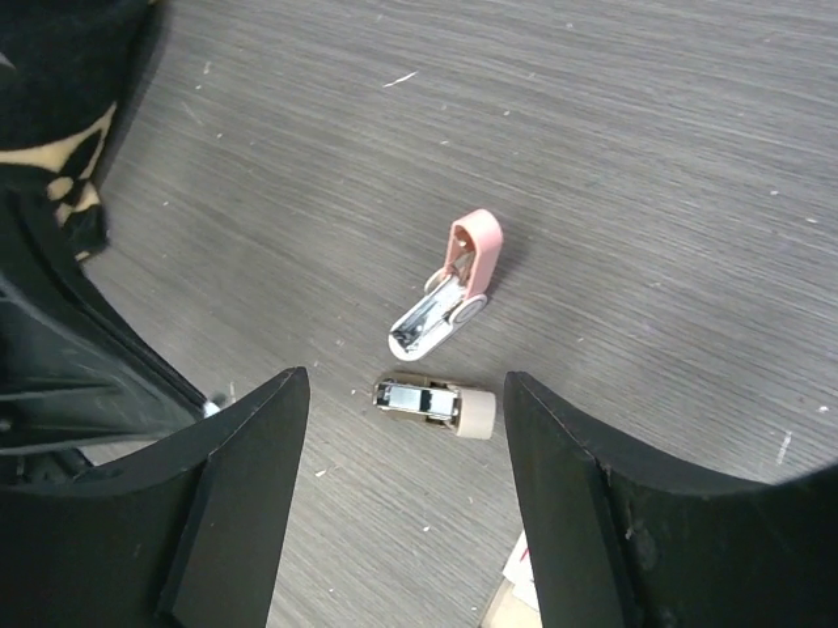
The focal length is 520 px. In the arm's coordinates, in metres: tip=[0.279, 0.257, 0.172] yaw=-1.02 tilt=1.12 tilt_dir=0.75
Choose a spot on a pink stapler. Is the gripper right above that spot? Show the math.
Pink stapler: pixel (455, 297)
Where the gripper would land: (485, 397)
Error right in the image ≈ -0.028 m
Error up in the image ≈ 0.059 m
Image right, in the arm's axes = (cos(yaw), sin(yaw)) = (cos(-1.02), sin(-1.02)) = (0.523, -0.852)
Image up, in the arm's axes = (-sin(yaw), cos(yaw)) = (0.852, 0.523)
Move = error right × image right + error up × image up = -0.028 × (0.523, -0.852) + 0.059 × (0.852, 0.523) = (0.036, 0.055) m
Goal = tip + move = (0.279, 0.257) + (0.036, 0.055) = (0.315, 0.312) m
Length of the move = √(0.036² + 0.055²) = 0.066 m
Lined up (within 0.02 m)? 0.066 ≥ 0.02, so no
